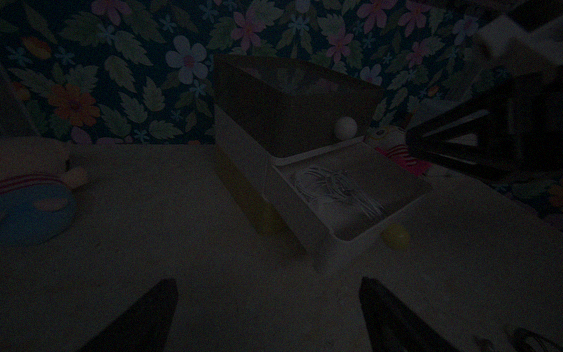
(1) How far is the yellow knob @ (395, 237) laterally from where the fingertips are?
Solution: Right 13.8 cm.
